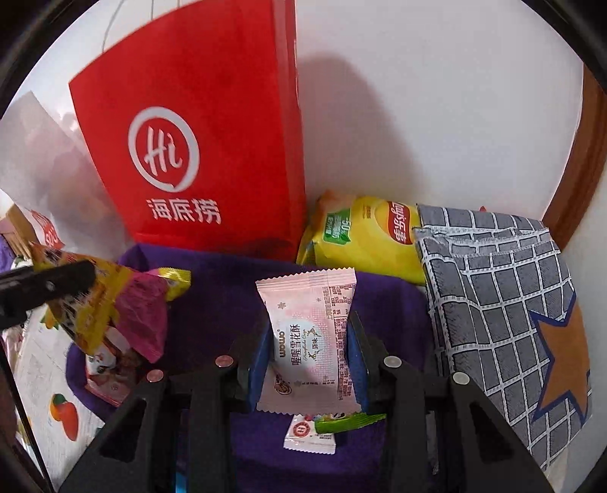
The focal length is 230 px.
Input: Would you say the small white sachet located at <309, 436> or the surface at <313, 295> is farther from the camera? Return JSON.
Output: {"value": "small white sachet located at <309, 436>"}
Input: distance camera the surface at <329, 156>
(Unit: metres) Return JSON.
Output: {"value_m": 0.274}
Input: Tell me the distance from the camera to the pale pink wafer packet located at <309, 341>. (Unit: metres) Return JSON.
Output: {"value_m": 0.103}
